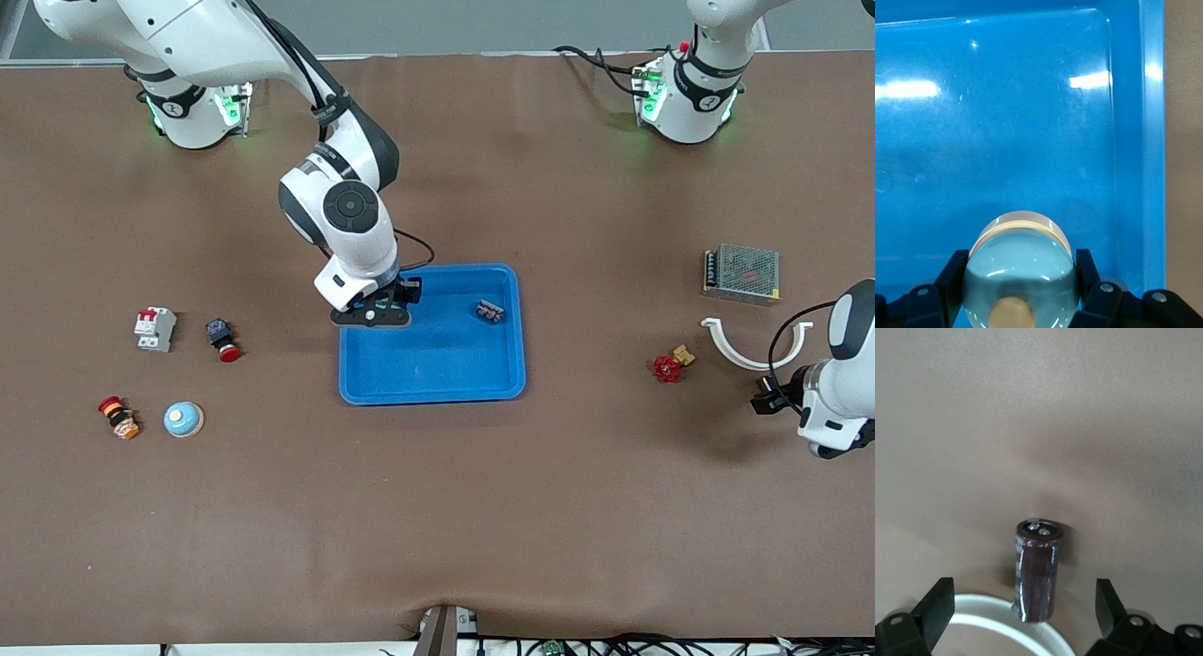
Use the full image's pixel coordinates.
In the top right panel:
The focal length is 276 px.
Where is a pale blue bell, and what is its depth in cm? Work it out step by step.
Location: (1021, 269)
Edge pixels: (964, 270), (1076, 270)
Size in the image = 1076 - 964 = 112 px
Actual size: about 5.3 cm
Distance = focal length * actual size / size in the image = 276 * 5.3 / 112 = 13.1 cm
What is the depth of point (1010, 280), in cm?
11.9
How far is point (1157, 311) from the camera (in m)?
0.10
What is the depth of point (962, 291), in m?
0.13
